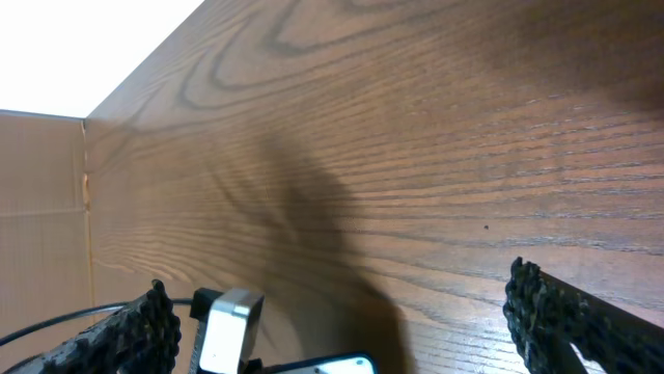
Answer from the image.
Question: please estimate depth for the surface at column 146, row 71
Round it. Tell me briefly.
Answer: Looks like 53 centimeters.

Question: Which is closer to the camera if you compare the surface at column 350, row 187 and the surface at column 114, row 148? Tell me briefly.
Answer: The surface at column 350, row 187 is closest.

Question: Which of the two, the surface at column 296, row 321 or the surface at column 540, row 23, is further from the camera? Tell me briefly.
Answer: Farther: the surface at column 296, row 321

